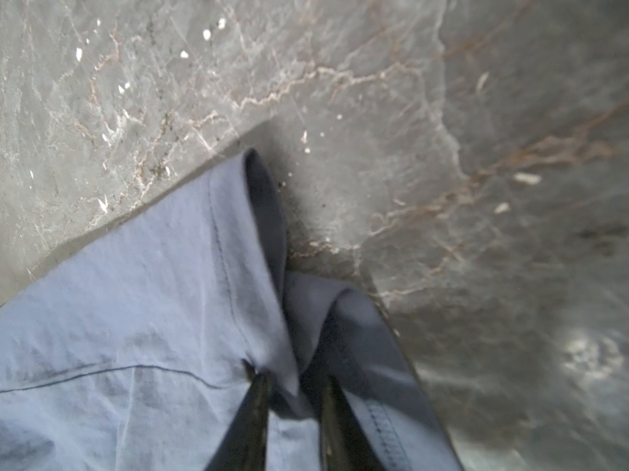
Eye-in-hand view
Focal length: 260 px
From the viewpoint of this photo, the spot at pixel (203,219) is 0.10 m away.
In the real scene, the spot at pixel (517,408) and the spot at pixel (56,48) are separated by 0.25 m, point to point.
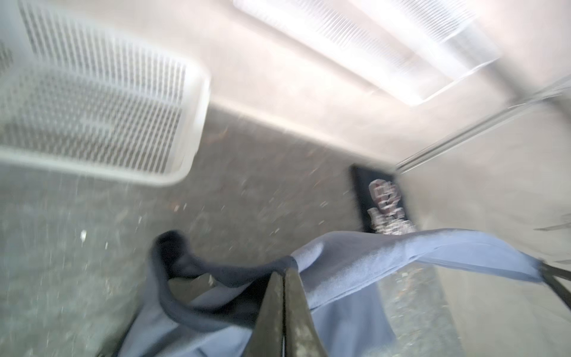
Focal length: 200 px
From the viewpoint of this photo, the spot at pixel (168,62) is 0.44 m away.
In the real scene, the spot at pixel (471,34) and the spot at pixel (268,85) are separated by 0.44 m, point to point.
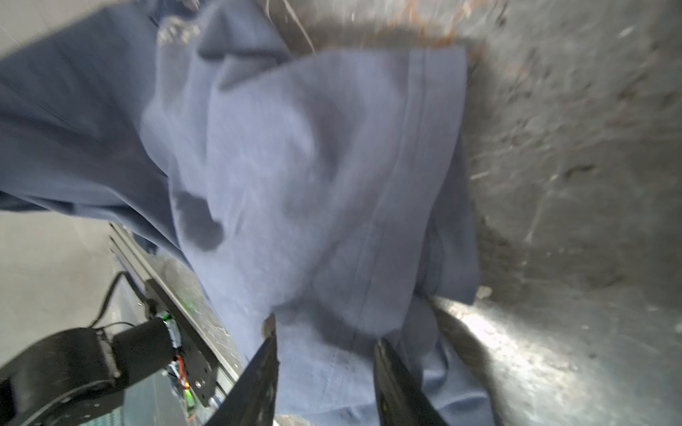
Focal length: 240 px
From the viewpoint of this photo, the spot at pixel (554,94) is 0.09 m away.
In the real scene, the spot at pixel (96,141) and the spot at pixel (584,312) are separated by 0.37 m, point to point.
